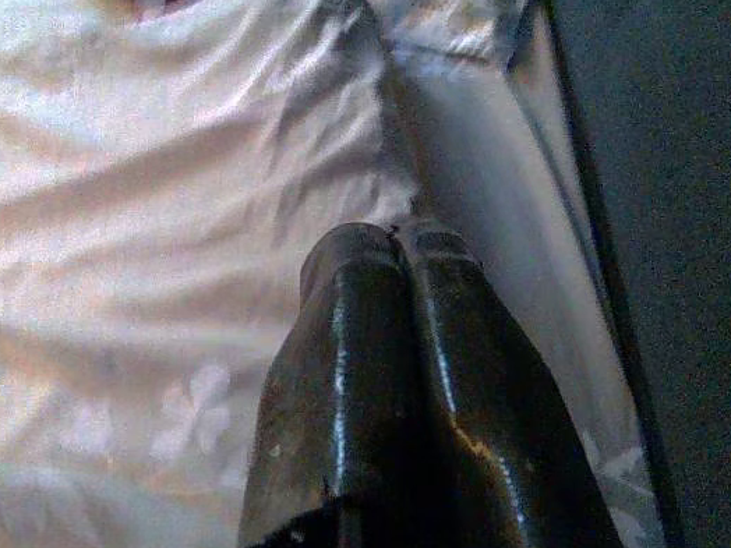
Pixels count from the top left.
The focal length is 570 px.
The distance between the camera and the surface at (452, 234) comes out to 0.08 meters.
The distance between the camera and the surface at (645, 502) comes out to 0.31 meters.
The distance between the camera and the surface at (39, 244) comes out to 0.32 meters.
The distance between the camera and the surface at (94, 324) comes out to 0.27 meters.
The distance between the camera and the surface at (721, 315) comes out to 0.24 meters.
The distance between the camera and the surface at (156, 444) comes out to 0.22 meters.
The z-distance from the camera to the surface at (548, 188) is 0.44 meters.
